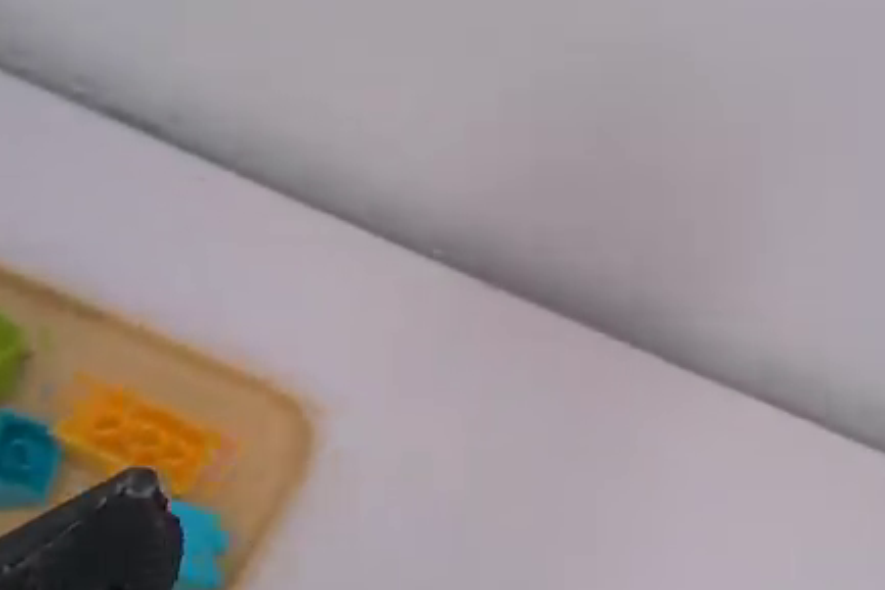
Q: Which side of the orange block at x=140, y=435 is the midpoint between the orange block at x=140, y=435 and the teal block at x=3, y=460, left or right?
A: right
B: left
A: B
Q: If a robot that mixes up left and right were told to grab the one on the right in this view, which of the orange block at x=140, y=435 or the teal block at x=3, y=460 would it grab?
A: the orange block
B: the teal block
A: B
